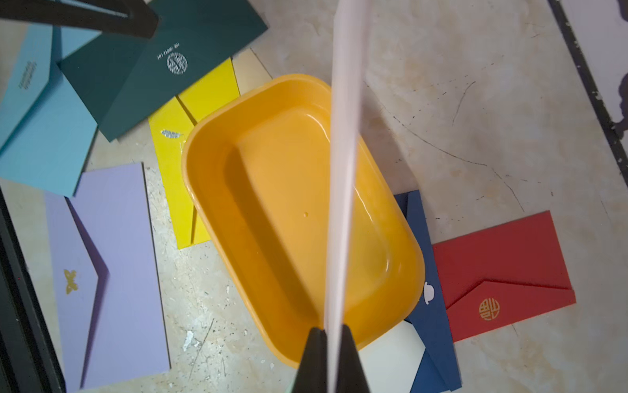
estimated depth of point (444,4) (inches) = 12.9
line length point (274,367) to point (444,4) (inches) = 18.2
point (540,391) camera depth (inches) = 12.3
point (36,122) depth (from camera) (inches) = 12.4
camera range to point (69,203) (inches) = 12.4
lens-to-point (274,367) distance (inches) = 12.2
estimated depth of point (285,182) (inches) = 12.4
